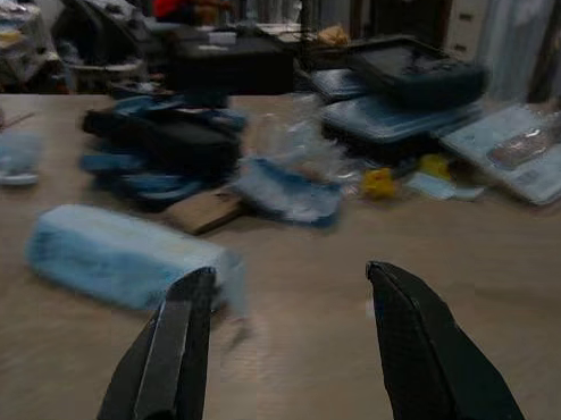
Input: the packet at pixel (126, 255) further from lens than the point at (84, 196)
Reply YES or NO.
Output: NO
Input: Checking: how far is the point at (229, 370) from my camera right now? Reply in plain English.
Output: Roughly 0.227 m from the viewpoint.
Input: distance from camera to the point at (552, 151)? Reply in plain English.
Output: It's 0.424 m away.
Input: How far apart, point to point, are the point at (476, 178) and the packet at pixel (126, 255)? Reply in plain English.
Output: Roughly 0.310 m.
Input: What's the range from the camera to the point at (344, 86)? Reply in plain English.
Output: Approximately 0.531 m.
Input: The point at (476, 178) is how far from the camera? Reply in plain English.
Output: Maybe 0.417 m.
Input: Tell me the distance from the viewpoint to the point at (143, 277). Reply in plain English.
Output: Approximately 0.254 m.
